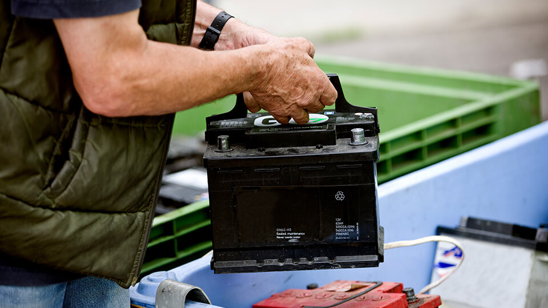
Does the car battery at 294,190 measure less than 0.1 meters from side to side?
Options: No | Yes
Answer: No
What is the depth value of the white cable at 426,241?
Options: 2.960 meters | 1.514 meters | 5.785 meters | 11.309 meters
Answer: 1.514 meters
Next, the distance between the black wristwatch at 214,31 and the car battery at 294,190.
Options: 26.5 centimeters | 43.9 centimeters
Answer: 26.5 centimeters
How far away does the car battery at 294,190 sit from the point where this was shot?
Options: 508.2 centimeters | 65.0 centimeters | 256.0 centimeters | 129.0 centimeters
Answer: 129.0 centimeters
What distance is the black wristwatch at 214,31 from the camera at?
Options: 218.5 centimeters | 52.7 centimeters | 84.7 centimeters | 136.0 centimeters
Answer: 136.0 centimeters
